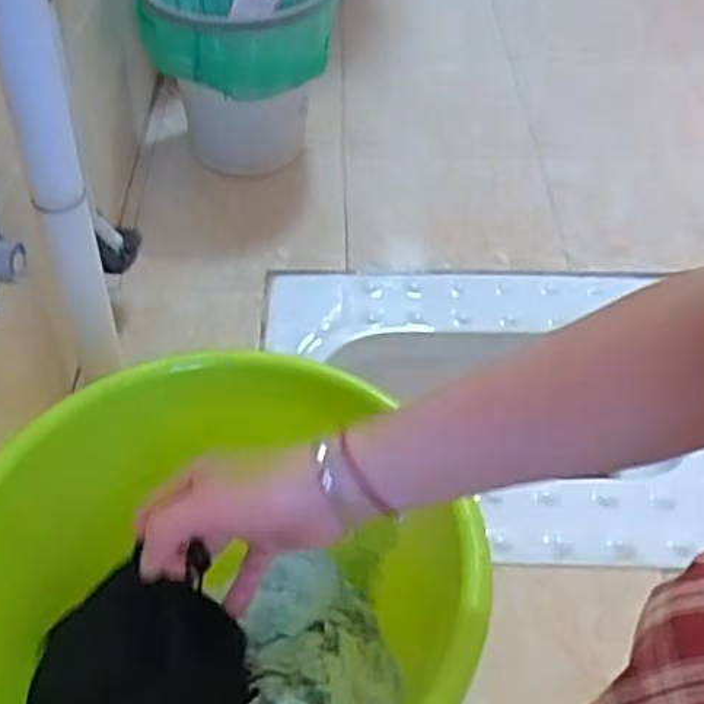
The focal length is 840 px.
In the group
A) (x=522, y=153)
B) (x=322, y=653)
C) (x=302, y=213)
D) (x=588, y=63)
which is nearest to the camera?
(x=322, y=653)

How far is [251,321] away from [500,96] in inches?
26.00

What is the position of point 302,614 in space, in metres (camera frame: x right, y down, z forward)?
(-0.040, 0.206, 0.675)

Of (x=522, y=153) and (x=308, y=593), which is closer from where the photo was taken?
(x=308, y=593)

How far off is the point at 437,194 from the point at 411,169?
0.183 feet

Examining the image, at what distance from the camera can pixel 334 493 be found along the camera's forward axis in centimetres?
43.3

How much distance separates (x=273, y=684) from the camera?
635mm

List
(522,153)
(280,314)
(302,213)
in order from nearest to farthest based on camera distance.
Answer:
(280,314)
(302,213)
(522,153)

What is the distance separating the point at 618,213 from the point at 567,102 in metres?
0.26

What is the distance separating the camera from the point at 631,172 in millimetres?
1304

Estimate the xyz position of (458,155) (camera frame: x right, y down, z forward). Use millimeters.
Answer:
(168, -312, 1335)

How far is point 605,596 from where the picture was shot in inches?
31.89

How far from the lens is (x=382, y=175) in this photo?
1276 mm

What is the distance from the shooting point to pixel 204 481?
1.463 ft

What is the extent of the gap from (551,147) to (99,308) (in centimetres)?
80.6

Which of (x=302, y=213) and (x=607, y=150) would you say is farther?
(x=607, y=150)

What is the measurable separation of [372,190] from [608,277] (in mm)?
367

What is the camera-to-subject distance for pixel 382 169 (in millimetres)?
1281

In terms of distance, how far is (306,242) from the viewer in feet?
3.86

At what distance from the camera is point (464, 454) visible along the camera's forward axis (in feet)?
1.41

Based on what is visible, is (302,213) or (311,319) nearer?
(311,319)

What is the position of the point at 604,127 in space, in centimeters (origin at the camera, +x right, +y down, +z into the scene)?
(42.7, -38.2, 144.5)

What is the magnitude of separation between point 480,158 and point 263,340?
519mm
